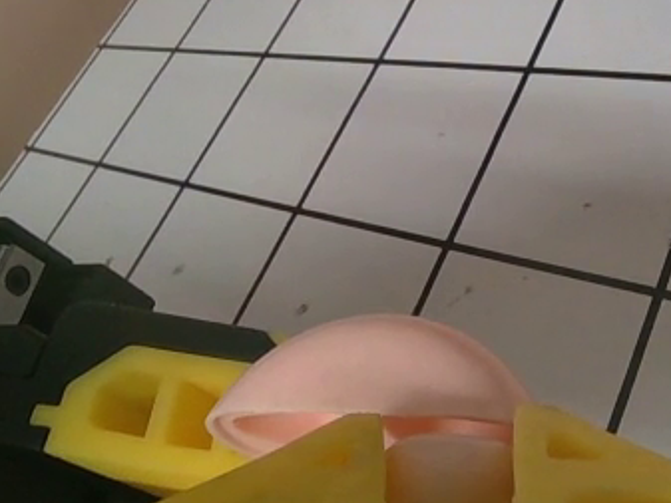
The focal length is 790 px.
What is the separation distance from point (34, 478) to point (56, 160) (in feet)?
1.57

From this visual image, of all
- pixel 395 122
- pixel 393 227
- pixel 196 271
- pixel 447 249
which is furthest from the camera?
pixel 196 271

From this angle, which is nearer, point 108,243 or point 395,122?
point 395,122

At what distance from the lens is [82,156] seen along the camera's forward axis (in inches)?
22.65

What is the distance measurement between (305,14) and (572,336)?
30.4cm

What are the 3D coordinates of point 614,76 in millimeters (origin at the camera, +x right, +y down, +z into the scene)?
(128, -80, 345)

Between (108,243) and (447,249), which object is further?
(108,243)

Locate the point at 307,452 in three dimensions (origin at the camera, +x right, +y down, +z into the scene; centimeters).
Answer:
(-0.3, 2.0, 8.4)

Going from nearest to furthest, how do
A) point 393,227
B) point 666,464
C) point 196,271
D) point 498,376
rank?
point 666,464
point 498,376
point 393,227
point 196,271

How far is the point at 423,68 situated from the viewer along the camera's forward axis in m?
0.42

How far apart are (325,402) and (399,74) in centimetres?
35.0

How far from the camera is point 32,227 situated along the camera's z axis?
564 mm

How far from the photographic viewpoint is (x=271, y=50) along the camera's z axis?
51.0cm

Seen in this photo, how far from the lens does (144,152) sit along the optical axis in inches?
21.02

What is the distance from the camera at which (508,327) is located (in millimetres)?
318

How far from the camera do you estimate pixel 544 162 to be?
0.35 meters

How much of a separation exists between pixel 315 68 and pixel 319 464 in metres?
0.41

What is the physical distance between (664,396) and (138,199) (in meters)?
0.35

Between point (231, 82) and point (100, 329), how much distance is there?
396mm

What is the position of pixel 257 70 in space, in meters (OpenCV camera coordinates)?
(-0.049, -0.117, 0.507)

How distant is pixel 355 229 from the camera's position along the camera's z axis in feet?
1.28

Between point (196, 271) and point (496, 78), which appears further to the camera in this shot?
point (196, 271)

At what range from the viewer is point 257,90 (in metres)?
0.50
